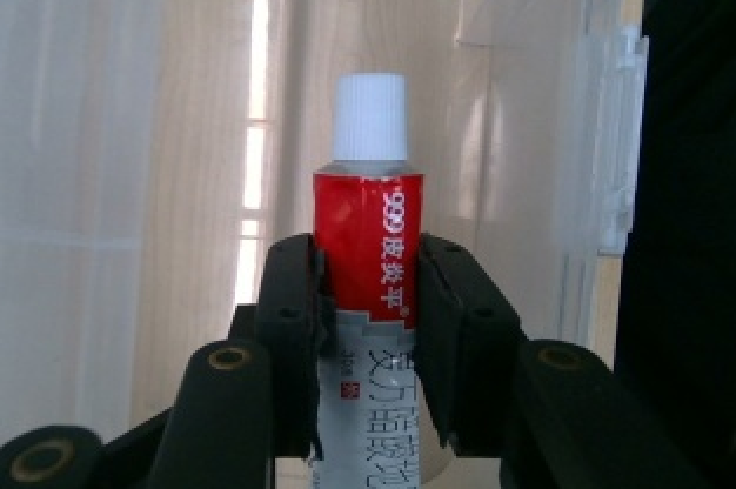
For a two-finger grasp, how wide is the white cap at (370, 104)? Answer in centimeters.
1.4 centimeters
